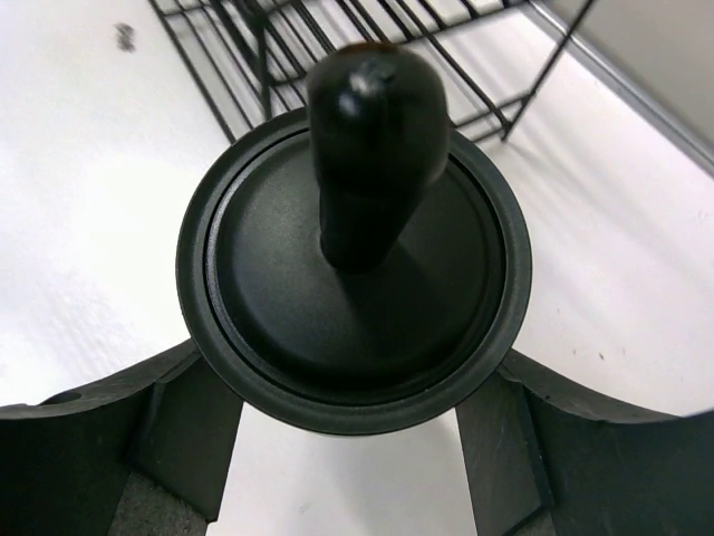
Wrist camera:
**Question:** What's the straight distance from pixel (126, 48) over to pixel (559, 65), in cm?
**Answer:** 36.5 centimetres

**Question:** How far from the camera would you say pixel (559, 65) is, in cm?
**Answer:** 39.0 centimetres

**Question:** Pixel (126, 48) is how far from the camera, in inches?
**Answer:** 13.4 inches

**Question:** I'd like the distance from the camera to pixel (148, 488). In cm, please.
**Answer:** 7.8 centimetres

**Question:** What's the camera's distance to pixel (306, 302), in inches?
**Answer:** 2.8 inches

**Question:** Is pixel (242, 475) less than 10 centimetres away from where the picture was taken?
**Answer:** no

